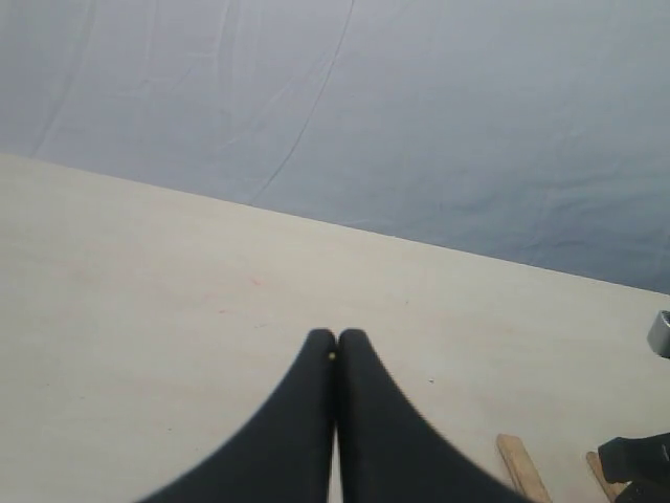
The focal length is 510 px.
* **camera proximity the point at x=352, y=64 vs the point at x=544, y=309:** the point at x=544, y=309
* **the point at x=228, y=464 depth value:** 6.6 centimeters
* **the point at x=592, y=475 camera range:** 39.8 centimeters
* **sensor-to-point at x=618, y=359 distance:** 55.7 centimeters
